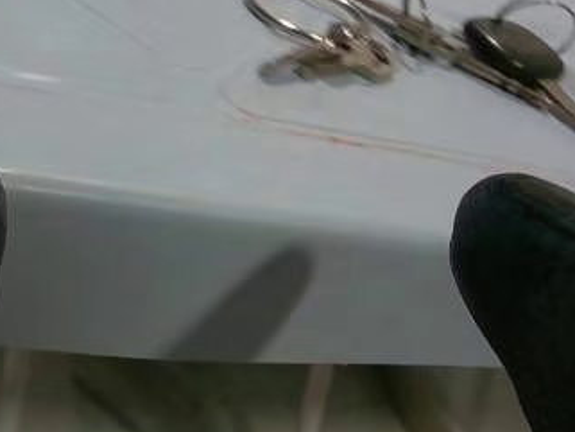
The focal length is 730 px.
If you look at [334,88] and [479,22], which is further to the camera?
[479,22]

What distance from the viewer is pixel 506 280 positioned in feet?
0.311

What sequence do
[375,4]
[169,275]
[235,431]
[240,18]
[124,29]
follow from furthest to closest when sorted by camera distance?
[235,431]
[375,4]
[240,18]
[124,29]
[169,275]

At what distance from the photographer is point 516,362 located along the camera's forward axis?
94 millimetres

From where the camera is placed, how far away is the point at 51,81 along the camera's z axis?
0.149 m

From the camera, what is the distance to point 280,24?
217 millimetres

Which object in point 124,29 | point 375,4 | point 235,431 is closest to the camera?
point 124,29

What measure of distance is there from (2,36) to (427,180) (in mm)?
105

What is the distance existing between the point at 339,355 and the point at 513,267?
82 mm

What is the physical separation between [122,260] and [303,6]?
5.37 inches

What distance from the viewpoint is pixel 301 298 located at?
0.511ft

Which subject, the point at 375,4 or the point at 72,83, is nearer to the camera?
the point at 72,83

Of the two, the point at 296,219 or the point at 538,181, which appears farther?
the point at 296,219

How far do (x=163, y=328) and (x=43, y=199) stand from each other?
39mm

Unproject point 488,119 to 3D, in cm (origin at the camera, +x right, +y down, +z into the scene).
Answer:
(5.9, -2.9, 22.5)

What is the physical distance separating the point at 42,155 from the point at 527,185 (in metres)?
0.081

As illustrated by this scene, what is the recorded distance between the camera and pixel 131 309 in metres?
0.141

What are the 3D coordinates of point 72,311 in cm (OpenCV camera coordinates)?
(-4.1, 1.8, 13.6)

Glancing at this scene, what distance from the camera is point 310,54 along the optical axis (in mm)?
204

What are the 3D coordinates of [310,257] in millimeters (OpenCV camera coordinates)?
(4, 8, 150)

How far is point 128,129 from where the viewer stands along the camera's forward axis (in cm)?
14.6

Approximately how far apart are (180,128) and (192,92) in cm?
1.8

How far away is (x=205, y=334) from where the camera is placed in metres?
0.152
